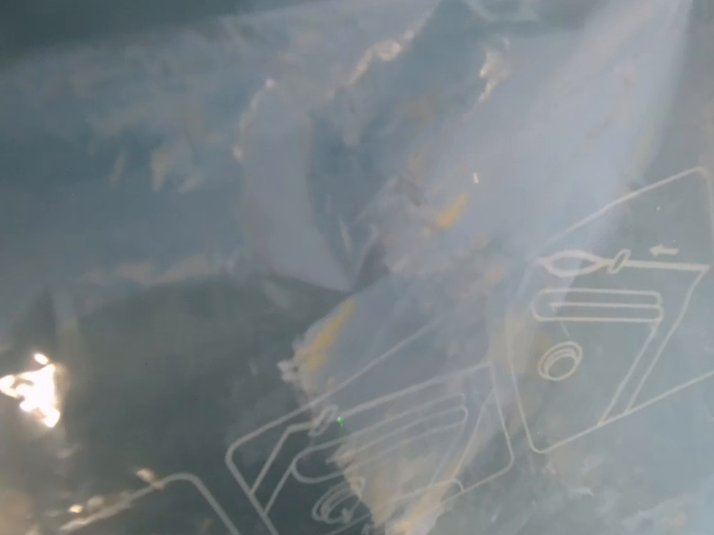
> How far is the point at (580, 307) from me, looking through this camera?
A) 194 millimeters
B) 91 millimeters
B
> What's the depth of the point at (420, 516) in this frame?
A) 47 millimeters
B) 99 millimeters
B
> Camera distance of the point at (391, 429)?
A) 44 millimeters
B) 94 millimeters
B
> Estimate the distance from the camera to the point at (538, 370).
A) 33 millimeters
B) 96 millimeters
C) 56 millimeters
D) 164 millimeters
B
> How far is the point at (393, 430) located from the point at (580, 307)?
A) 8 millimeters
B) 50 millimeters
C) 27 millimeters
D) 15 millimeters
B
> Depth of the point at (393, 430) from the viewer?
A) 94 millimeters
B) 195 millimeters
A
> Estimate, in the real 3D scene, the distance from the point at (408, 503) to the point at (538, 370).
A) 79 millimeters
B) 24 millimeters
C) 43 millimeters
C
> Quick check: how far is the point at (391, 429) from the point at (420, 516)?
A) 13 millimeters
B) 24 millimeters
B
